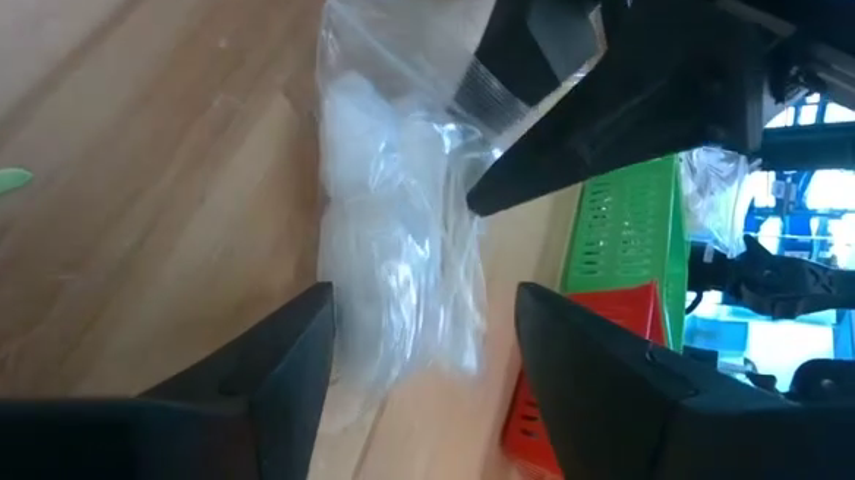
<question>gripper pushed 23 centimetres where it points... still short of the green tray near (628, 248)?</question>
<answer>No</answer>
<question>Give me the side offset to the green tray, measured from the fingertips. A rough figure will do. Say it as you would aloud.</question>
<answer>Thirteen centimetres right</answer>
